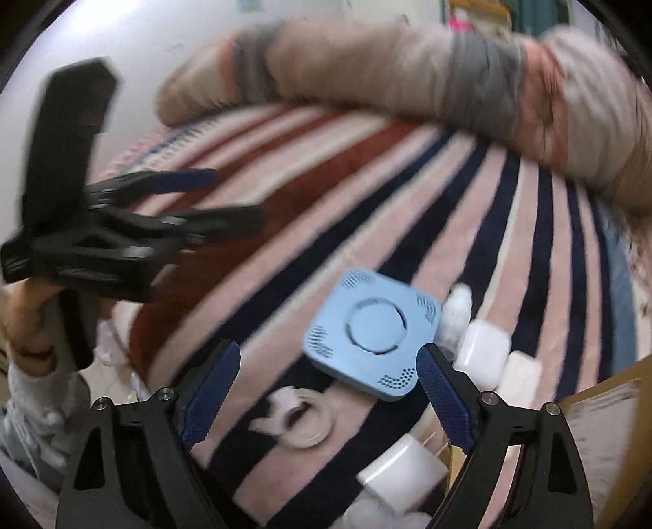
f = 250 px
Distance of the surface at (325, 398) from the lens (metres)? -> 0.162
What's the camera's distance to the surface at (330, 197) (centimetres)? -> 29.0
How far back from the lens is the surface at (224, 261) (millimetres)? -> 245
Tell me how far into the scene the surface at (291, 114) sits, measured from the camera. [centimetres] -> 49.4
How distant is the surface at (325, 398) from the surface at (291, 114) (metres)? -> 0.578
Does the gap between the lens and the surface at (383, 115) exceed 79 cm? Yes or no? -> no
